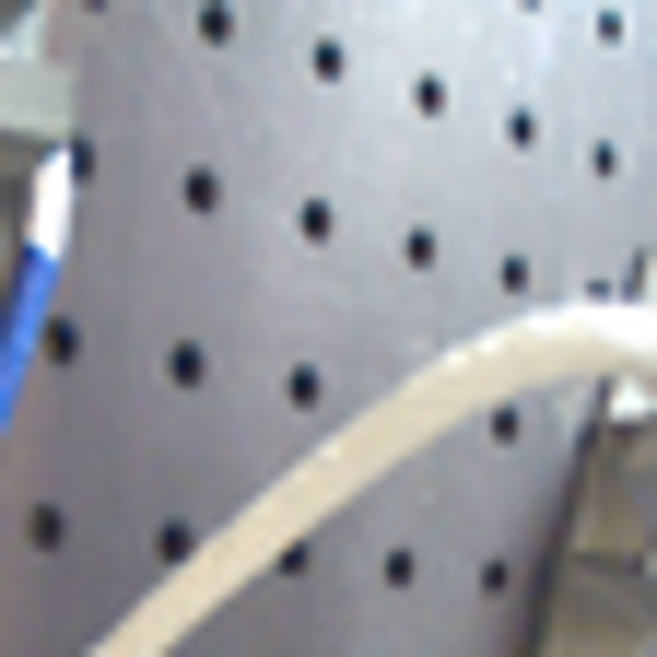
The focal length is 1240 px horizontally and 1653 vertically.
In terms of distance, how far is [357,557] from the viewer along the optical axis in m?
0.242

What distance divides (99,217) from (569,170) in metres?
0.110

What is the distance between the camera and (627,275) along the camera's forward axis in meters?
0.281

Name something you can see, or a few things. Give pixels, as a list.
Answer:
- cable [310,486]
- blue band [29,322]

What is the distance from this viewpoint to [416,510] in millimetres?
249

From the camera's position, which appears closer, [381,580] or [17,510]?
[17,510]

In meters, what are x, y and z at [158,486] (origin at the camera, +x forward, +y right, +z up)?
(0.222, -0.031, -0.021)

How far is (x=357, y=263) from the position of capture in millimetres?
245

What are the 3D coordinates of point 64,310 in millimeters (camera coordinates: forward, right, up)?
(215, -46, 3)

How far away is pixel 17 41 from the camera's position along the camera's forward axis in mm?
211

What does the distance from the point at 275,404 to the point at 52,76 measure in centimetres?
6.8

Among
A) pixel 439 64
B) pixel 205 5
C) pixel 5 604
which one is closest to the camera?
pixel 5 604

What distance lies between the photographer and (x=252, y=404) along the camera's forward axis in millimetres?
232

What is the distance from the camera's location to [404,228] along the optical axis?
251mm

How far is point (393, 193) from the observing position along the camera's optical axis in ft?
0.820

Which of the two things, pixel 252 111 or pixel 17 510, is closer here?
pixel 17 510

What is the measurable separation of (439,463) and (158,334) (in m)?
0.064
